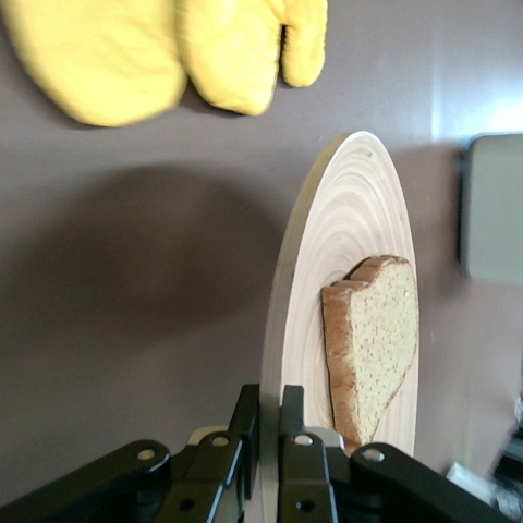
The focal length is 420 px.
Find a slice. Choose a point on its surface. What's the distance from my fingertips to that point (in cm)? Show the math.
Where the fingertips would meet: pixel (271, 425), depth ≈ 16.4 cm
Slice: pixel (371, 307), depth ≈ 27.5 cm
Ahead = object depth − fingertip depth = 27.5 − 16.4 = 11.1 cm
Right of the fingertips ≈ 5.8 cm
Down from the fingertips ≈ -3.5 cm
Distance = √(ahead² + right² + down²) = √(11.1² + 5.8² + (-3.5)²) = 13.0 cm
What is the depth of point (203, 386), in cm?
32.2
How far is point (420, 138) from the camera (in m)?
0.570
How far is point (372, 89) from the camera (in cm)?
46.4
